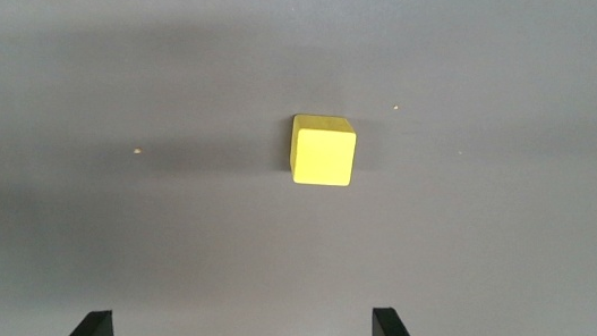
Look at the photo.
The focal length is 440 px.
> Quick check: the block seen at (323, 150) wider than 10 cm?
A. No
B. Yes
A.
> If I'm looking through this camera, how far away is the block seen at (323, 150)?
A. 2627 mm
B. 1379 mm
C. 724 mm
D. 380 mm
D.
